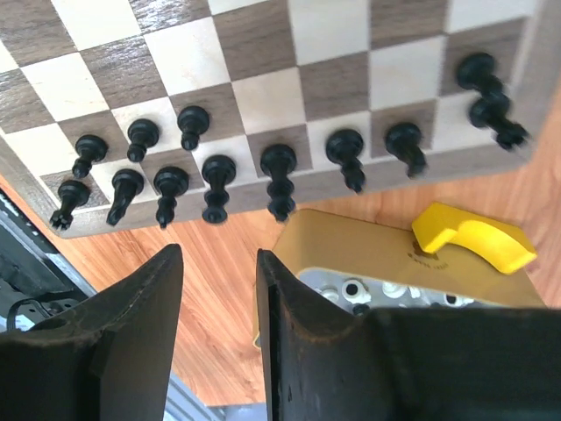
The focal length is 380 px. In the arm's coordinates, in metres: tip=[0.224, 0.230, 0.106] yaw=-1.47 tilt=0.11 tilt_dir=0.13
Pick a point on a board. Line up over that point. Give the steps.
Board: pixel (44, 70)
Spot straight below the gripper: (222, 150)
Error right in the picture ≈ -0.081 m
Error up in the picture ≈ 0.044 m
Picture right, in the arm's axes = (cos(yaw), sin(yaw)) = (cos(-1.47), sin(-1.47)) = (0.101, -0.995)
Picture up, in the arm's axes = (-sin(yaw), cos(yaw)) = (0.995, 0.101)
Move = error right × picture right + error up × picture up = -0.081 × (0.101, -0.995) + 0.044 × (0.995, 0.101) = (0.036, 0.085) m
Goal = tip + move = (0.224, 0.230) + (0.036, 0.085) = (0.260, 0.315) m
Length of the move = √(0.036² + 0.085²) = 0.092 m
Lined up to begin with (within 0.02 m)? 0.092 ≥ 0.02, so no
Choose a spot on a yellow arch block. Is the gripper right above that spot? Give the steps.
Yellow arch block: pixel (444, 225)
Spot straight below the gripper: (222, 150)
Error right in the picture ≈ 0.140 m
Error up in the picture ≈ -0.058 m
Picture right, in the arm's axes = (cos(yaw), sin(yaw)) = (cos(-1.47), sin(-1.47)) = (0.101, -0.995)
Picture up, in the arm's axes = (-sin(yaw), cos(yaw)) = (0.995, 0.101)
Move = error right × picture right + error up × picture up = 0.140 × (0.101, -0.995) + (-0.058) × (0.995, 0.101) = (-0.044, -0.145) m
Goal = tip + move = (0.224, 0.230) + (-0.044, -0.145) = (0.180, 0.085) m
Length of the move = √((-0.044)² + (-0.145)²) = 0.152 m
Lined up (within 0.02 m)? 0.152 ≥ 0.02, so no
